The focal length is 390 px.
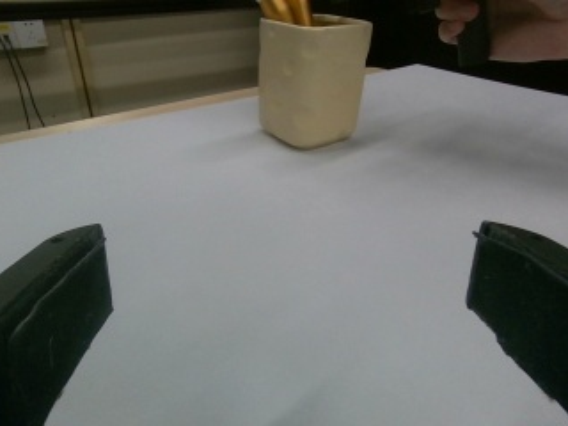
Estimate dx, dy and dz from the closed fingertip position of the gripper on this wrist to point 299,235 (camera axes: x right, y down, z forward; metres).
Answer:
(0.010, 0.007, 0.149)

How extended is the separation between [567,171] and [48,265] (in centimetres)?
42.4

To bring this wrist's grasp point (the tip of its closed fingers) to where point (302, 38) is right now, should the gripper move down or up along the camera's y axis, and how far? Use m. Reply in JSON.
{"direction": "up", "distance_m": 0.150}

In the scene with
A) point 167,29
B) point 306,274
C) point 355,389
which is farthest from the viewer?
point 167,29

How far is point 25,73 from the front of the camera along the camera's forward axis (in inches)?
46.32

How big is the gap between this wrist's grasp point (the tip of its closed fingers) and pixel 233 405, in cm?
8.9

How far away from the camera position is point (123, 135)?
37.9 cm

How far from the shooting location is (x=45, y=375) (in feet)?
0.209

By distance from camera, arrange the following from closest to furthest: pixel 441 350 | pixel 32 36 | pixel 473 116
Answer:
pixel 441 350 → pixel 473 116 → pixel 32 36

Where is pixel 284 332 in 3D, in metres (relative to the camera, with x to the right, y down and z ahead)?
(0.000, 0.060, 0.194)

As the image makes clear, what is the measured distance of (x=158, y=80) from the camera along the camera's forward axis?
1519mm

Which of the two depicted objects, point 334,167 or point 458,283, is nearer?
point 458,283

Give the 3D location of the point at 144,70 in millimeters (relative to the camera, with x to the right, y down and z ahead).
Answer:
(-544, -558, 1457)

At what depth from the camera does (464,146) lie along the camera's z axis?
404 mm

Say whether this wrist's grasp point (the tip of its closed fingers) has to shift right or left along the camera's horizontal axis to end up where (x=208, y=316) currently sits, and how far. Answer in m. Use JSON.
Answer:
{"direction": "left", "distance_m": 0.039}

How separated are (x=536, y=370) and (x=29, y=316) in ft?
0.316

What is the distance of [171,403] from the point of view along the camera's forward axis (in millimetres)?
158

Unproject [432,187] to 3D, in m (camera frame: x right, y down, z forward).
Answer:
(0.121, -0.021, 0.329)

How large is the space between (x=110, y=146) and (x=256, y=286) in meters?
0.231

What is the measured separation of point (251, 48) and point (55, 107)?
89.0 cm

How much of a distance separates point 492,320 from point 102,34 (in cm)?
153.0

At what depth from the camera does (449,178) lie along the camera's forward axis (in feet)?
1.130

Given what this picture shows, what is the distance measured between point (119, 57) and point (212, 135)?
48.08 inches

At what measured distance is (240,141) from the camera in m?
0.384

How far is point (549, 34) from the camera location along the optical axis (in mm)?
345

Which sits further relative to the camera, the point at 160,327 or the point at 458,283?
the point at 458,283
